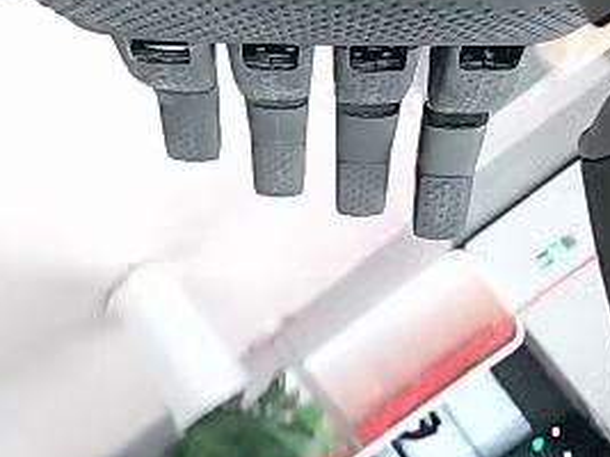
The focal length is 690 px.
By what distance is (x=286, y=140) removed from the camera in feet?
0.55

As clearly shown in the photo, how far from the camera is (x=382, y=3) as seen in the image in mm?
76

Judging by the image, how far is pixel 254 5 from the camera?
0.256 ft

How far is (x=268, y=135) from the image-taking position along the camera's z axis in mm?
164
